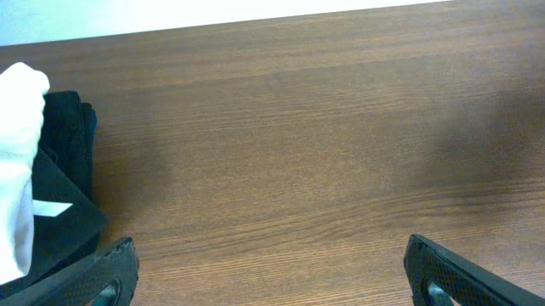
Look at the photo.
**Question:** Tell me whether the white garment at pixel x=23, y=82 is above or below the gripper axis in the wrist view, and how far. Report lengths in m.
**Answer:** Move 0.012 meters up.

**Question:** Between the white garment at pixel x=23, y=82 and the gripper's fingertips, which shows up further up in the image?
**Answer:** The white garment at pixel x=23, y=82 is further up in the image.

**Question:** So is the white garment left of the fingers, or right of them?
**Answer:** Left, no doubt.

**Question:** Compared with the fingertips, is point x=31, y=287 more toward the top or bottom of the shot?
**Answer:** Point x=31, y=287 is nearer the bottom of the shot than the fingertips.

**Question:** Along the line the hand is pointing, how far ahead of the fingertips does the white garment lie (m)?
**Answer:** It's 0.228 meters.

